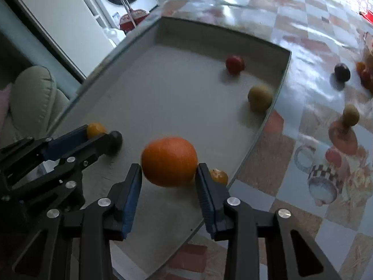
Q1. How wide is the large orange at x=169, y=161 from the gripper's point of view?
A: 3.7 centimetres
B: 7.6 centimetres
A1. A

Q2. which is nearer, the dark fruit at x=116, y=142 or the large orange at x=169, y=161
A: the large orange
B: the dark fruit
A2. A

